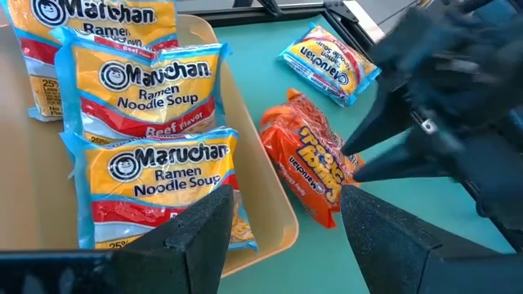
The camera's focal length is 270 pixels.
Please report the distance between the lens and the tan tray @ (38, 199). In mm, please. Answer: 206 mm.
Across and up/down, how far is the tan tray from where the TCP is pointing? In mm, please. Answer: Jog 188 mm to the left and 52 mm down.
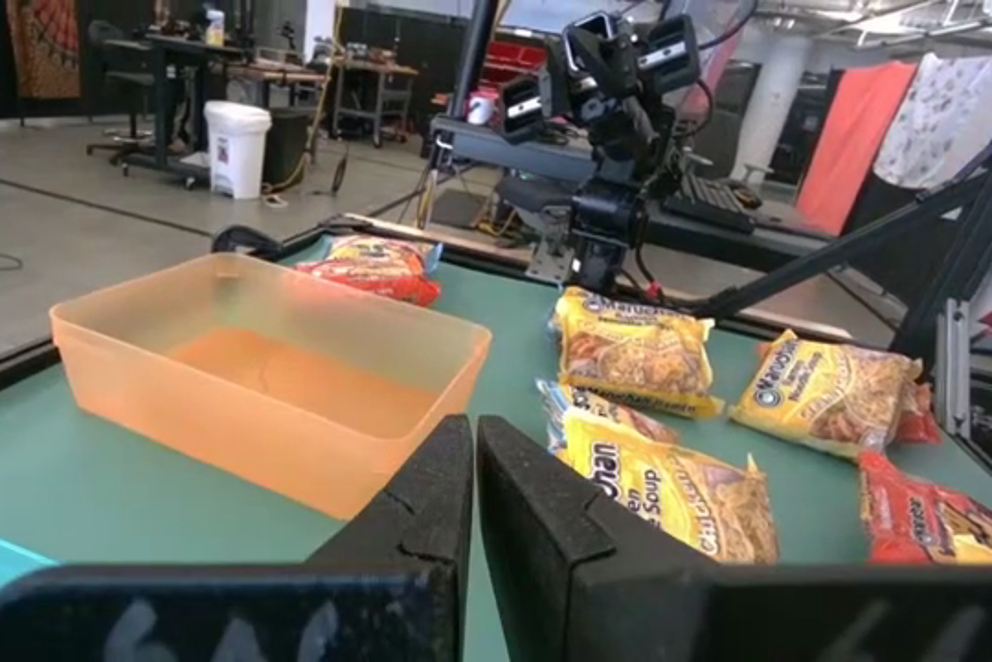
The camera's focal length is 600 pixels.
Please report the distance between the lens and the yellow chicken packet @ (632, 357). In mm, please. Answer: 515 mm.
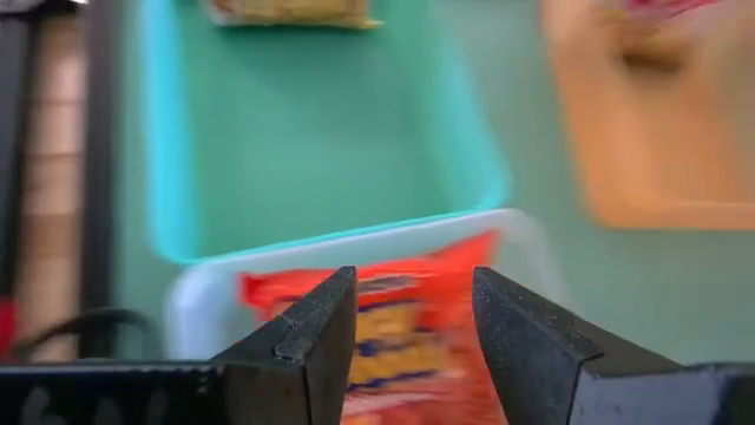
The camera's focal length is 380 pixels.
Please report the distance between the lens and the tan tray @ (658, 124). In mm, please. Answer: 345 mm.
